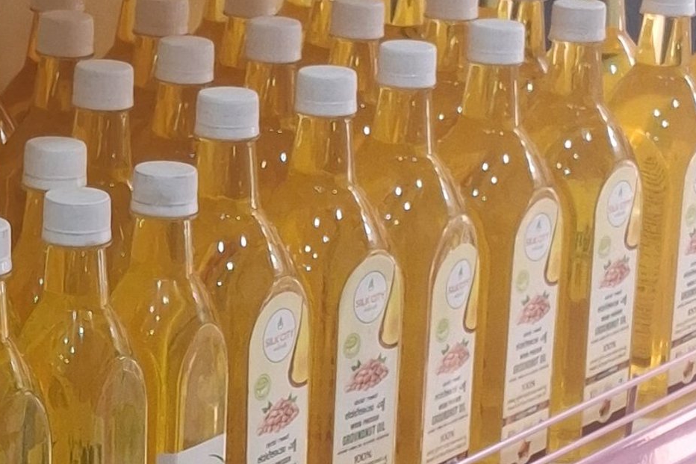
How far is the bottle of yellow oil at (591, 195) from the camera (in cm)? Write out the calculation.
Endpoints: (560, 0), (608, 442)
Real size ~ 33.0 cm
Apparent size = sqrt((608 - 560)**2 + (442 - 0)**2) = 445 px
Focal length ~ 2210 px
Depth = focal length * real size / apparent size = 2210 * 33.0 / 445 = 163.9 cm
